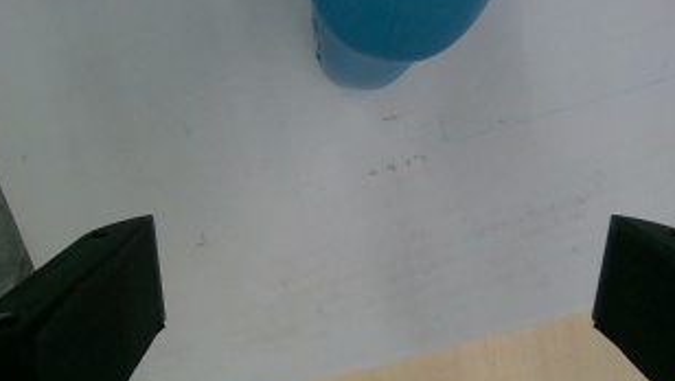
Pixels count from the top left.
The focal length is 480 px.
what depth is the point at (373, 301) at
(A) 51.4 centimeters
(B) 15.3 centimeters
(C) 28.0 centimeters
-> C
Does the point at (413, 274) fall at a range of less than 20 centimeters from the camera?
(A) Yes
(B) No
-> B
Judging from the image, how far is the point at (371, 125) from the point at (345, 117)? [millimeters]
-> 15 millimeters.
